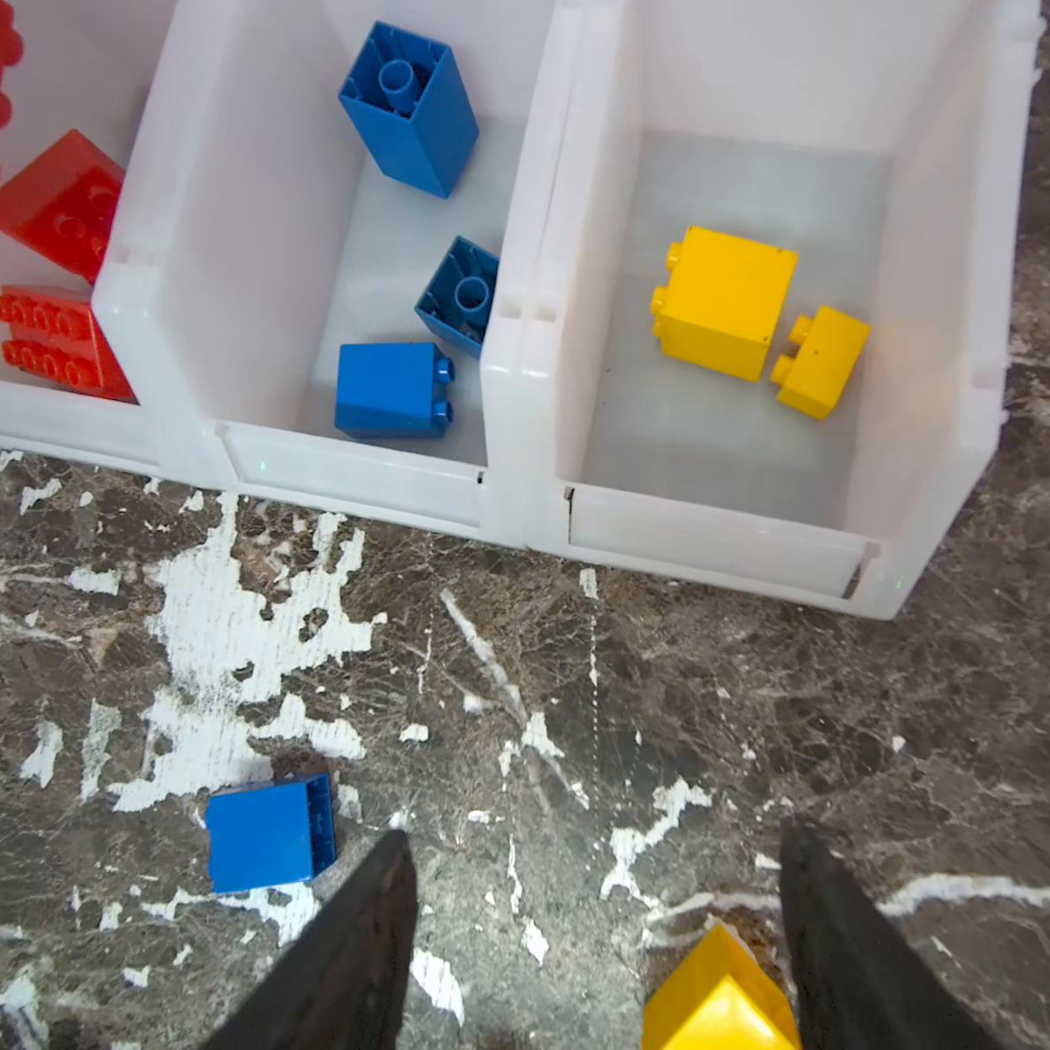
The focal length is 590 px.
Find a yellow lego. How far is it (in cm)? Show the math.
Location: (717, 308)
Opposite edges: (668, 283), (779, 318)
Span in the image = √((779 − 668)² + (318 − 283)²) = 116 px
True span ≈ 3.9 cm
Depth = focal length × true span ÷ span in the image = 590 × 3.9 ÷ 116 = 19.8 cm
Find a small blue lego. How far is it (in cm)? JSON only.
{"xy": [268, 822], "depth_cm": 21.2}
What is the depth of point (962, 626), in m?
0.21
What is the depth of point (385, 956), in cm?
8.2
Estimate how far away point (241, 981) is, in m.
0.22
